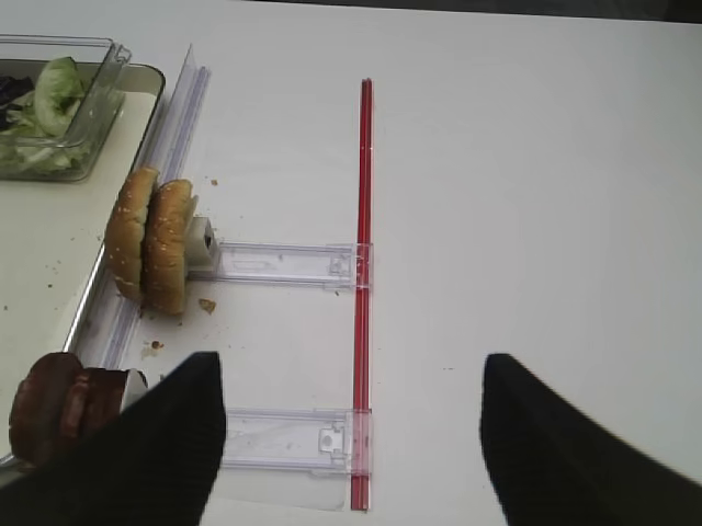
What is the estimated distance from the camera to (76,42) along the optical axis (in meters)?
0.490

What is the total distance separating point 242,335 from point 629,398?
26.0cm

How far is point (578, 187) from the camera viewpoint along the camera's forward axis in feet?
1.533

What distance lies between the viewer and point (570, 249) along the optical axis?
0.426 m

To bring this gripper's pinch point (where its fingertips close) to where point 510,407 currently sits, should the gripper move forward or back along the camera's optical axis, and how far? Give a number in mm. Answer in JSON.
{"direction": "back", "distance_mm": 20}

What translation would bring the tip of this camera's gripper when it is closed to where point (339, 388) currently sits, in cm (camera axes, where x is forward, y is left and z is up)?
(23.1, 0.9, -6.0)

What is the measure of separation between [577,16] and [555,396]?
0.667 meters

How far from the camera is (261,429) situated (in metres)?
0.333

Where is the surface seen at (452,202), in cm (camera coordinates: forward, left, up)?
(45.2, -8.3, 3.7)

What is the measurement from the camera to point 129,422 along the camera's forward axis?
0.087 meters

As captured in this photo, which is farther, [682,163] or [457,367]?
[682,163]

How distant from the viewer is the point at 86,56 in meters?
0.485

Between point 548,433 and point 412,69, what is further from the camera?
point 412,69

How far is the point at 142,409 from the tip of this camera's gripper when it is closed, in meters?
0.046

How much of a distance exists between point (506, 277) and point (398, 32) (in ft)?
1.090

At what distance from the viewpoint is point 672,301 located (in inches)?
15.76

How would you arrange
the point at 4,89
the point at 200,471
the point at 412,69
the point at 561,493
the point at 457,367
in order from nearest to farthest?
the point at 561,493 < the point at 200,471 < the point at 457,367 < the point at 4,89 < the point at 412,69

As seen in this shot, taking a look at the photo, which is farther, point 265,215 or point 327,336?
point 265,215

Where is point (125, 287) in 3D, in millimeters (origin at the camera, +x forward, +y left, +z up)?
(330, 140, -25)

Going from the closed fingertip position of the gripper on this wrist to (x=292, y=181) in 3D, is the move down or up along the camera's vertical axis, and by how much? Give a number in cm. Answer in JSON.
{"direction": "up", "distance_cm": 8.9}

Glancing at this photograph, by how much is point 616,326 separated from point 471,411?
13.0cm

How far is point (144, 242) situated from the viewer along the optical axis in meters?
0.326

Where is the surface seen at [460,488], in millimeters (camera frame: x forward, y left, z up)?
(318, -62, -143)

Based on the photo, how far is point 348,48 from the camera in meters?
0.577

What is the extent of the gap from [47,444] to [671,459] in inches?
13.95

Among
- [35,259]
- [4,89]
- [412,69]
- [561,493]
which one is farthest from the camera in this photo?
[412,69]

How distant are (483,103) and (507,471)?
477 mm
